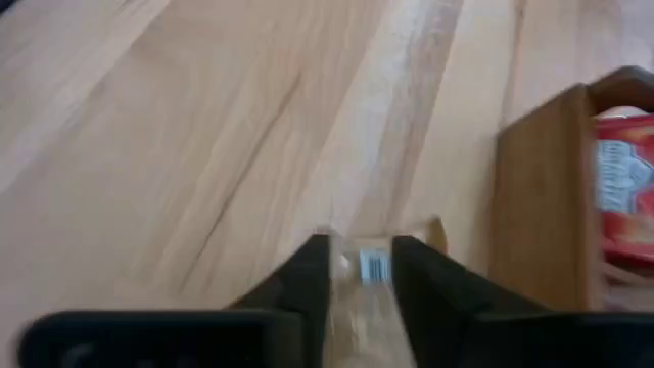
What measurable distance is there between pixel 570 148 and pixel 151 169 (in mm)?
172

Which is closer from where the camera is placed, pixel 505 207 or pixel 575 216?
pixel 575 216

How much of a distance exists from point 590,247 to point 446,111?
9.9cm

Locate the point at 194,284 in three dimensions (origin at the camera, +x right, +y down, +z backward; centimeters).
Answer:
(-5.1, 3.8, -12.4)

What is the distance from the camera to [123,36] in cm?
14.8

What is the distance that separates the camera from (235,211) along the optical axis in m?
0.137

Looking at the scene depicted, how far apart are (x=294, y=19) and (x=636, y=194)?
0.582ft

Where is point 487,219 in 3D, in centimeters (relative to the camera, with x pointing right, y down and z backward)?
(8.3, 1.8, -17.1)

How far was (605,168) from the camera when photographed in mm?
138

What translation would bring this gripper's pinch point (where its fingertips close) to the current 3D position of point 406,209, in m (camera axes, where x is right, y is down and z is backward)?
(0.027, -0.007, -0.050)

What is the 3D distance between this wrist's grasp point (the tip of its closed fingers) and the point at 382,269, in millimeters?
44

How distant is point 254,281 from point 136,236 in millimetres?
48

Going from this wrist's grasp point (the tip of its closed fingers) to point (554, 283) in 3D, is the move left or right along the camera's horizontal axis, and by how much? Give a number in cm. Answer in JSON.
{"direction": "right", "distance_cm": 7.4}

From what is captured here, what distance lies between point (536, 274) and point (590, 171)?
4.5cm

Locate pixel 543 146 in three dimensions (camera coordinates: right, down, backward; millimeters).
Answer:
(99, -18, -151)

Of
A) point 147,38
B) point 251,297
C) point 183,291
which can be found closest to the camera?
point 251,297

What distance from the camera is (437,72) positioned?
0.195 meters

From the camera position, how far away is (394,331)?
0.139m

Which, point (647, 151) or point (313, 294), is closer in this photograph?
point (313, 294)

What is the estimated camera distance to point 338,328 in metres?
0.133

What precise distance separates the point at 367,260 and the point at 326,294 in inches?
2.63

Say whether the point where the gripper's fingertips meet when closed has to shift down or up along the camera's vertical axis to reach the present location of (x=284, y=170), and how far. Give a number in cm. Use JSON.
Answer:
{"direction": "up", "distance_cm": 2.5}

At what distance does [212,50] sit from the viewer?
158mm

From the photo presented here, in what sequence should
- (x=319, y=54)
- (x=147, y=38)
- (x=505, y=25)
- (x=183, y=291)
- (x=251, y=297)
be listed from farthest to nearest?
(x=505, y=25) > (x=319, y=54) > (x=147, y=38) > (x=183, y=291) > (x=251, y=297)

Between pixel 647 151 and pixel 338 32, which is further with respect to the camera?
pixel 338 32

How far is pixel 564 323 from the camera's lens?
3.7cm

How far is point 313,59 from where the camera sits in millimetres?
172
